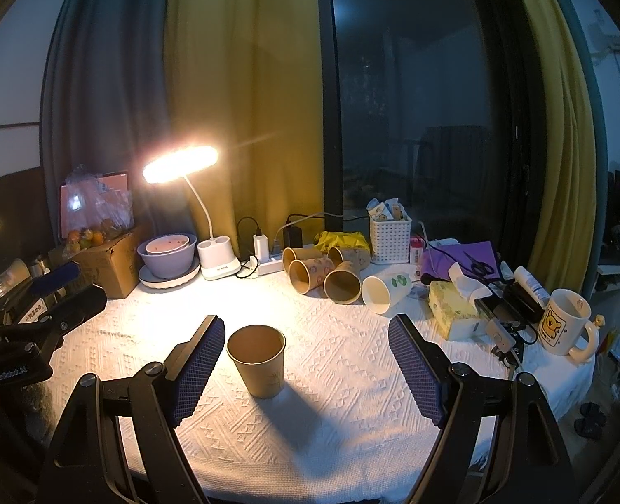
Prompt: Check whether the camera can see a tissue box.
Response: yes

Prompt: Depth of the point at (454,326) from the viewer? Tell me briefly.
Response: The depth at the point at (454,326) is 0.342 metres.

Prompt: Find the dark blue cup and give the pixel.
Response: I don't see any dark blue cup in this image.

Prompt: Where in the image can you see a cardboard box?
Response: (112,262)

